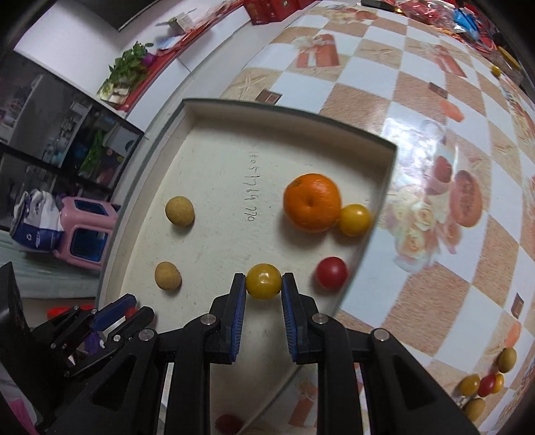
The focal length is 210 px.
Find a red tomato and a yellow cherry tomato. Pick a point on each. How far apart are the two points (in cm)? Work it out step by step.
Red tomato: pixel (331, 273), depth ≈ 12.3 cm
Yellow cherry tomato: pixel (263, 281), depth ≈ 11.2 cm
Offset across the image ≈ 4.3 cm
Depth offset = 12.3 - 11.2 = 1.1 cm
Straight-line distance = √(offset across the image² + depth offset²) = √(4.3² + 1.1²) = 4.4 cm
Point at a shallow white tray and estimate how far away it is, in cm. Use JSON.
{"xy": [287, 111], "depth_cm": 14.0}
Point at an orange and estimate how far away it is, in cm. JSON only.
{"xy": [311, 202], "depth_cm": 11.9}
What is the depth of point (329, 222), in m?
0.123
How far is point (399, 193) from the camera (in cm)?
13.4
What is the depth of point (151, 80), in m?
0.927
